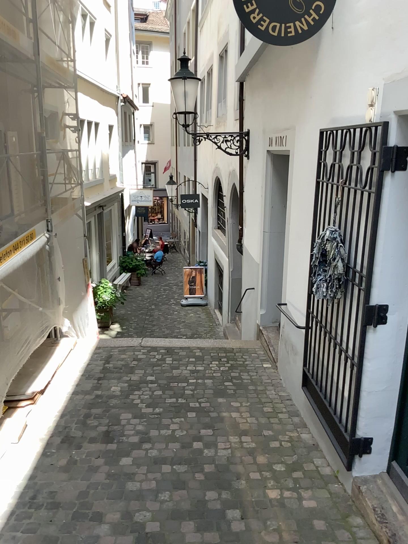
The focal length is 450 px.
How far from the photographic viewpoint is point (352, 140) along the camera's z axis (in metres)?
2.72

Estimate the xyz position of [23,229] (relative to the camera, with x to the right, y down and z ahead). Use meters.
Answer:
(-1.81, -0.41, 4.53)

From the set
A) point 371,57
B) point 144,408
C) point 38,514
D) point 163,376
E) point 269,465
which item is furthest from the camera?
point 163,376

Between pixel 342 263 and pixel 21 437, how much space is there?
2.74m

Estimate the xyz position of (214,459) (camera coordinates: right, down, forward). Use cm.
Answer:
(7, 136, 327)

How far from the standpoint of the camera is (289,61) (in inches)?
164

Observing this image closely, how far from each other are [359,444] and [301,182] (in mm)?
2124

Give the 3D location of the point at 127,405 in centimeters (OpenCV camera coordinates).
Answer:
(-71, 125, 418)

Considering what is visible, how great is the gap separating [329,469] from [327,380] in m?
0.60

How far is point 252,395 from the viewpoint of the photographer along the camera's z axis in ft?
14.5

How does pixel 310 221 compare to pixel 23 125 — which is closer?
pixel 310 221

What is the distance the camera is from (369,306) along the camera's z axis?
2.54 metres

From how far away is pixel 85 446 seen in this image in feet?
11.3

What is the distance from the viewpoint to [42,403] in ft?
13.6

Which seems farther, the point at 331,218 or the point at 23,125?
the point at 23,125

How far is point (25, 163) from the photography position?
446 cm

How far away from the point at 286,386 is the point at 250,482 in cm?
132

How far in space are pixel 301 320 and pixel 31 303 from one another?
2669 millimetres

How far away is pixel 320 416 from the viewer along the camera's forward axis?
349 cm

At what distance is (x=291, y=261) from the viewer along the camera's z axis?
4.09 meters

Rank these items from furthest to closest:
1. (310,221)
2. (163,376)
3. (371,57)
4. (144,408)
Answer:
(163,376)
(144,408)
(310,221)
(371,57)

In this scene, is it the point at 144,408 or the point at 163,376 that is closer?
the point at 144,408

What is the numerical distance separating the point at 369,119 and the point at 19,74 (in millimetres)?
3346
